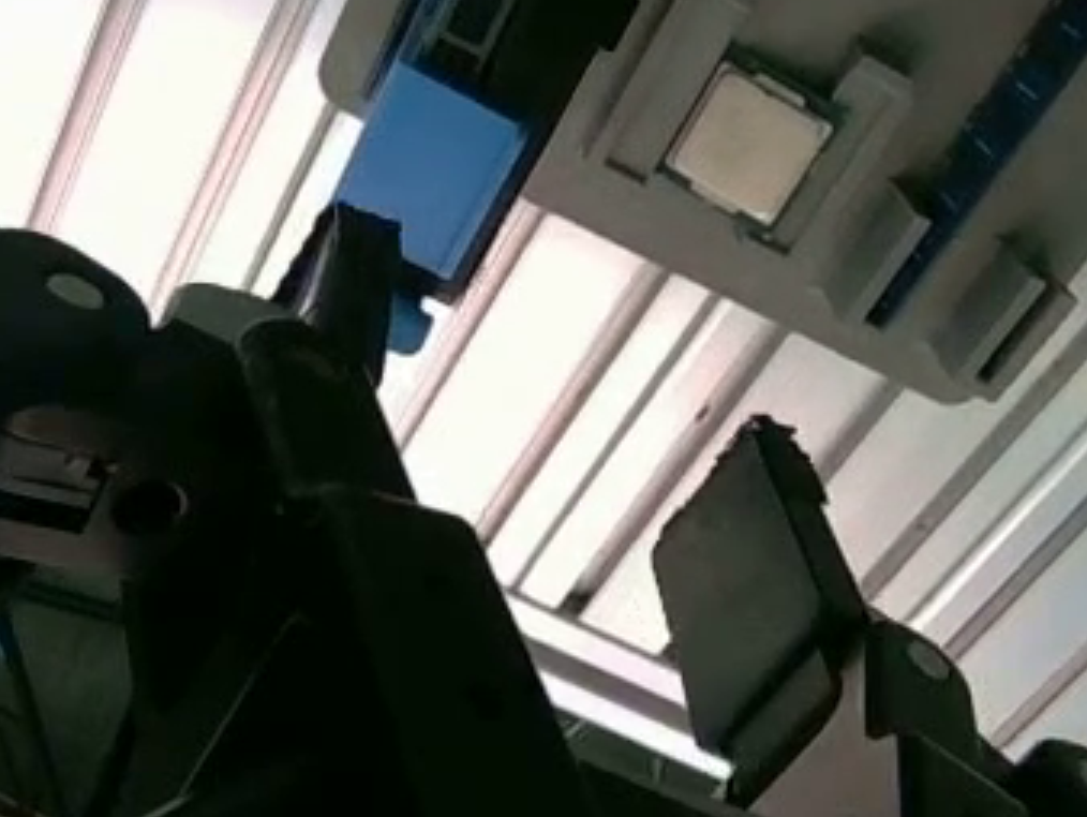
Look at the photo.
The span of the square silver processor chip from edge to edge is 1.3 inches.
The square silver processor chip is at a depth of 12.8 inches.
